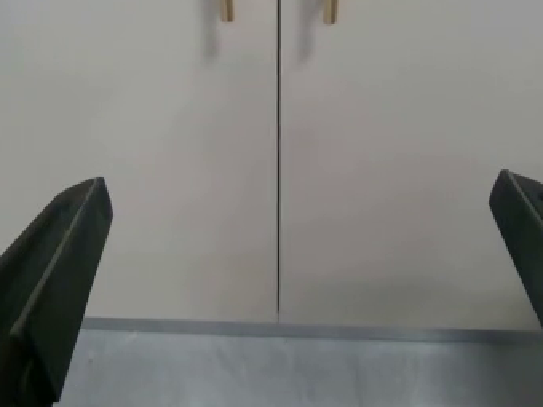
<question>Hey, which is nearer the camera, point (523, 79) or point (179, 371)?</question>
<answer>point (523, 79)</answer>
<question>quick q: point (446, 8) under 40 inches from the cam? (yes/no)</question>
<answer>yes</answer>
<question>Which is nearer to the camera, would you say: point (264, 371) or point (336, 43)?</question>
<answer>point (336, 43)</answer>
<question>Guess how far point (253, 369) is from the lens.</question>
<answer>30.6 inches</answer>
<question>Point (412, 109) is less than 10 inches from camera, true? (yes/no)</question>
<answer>no</answer>
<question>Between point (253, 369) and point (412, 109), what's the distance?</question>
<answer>18.6 inches</answer>
